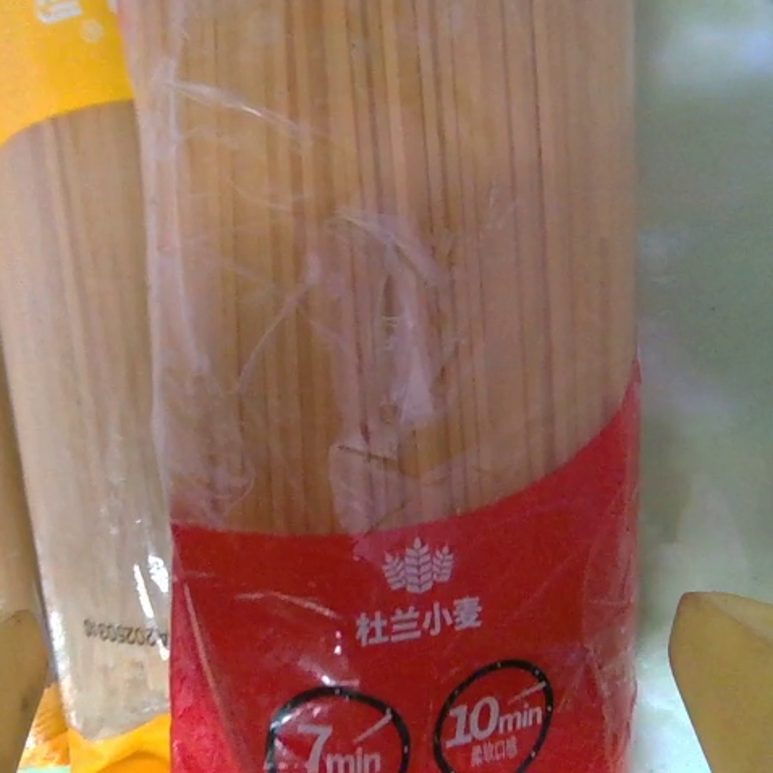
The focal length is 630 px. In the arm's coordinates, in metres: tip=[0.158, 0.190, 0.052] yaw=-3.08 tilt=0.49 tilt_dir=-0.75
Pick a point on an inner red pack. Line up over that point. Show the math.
Inner red pack: pixel (463, 642)
Where the gripper would land: (355, 632)
Offset right in the image ~ 0.016 m
Offset up in the image ~ 0.001 m
Image right, in the arm's axes = (cos(yaw), sin(yaw)) = (cos(-3.08), sin(-3.08)) = (-0.998, -0.062)
Image up, in the arm's axes = (-sin(yaw), cos(yaw)) = (0.062, -0.998)
Move = offset right * image right + offset up * image up = 0.016 * (-0.998, -0.062) + 0.001 * (0.062, -0.998) = (-0.016, -0.002) m
Goal = tip + move = (0.158, 0.190) + (-0.016, -0.002) = (0.142, 0.188) m
Distance to move = sqrt((-0.016)**2 + (-0.002)**2) = 0.016 m
Lined up to begin with (within 0.02 m)? 0.016 < 0.02, so yes
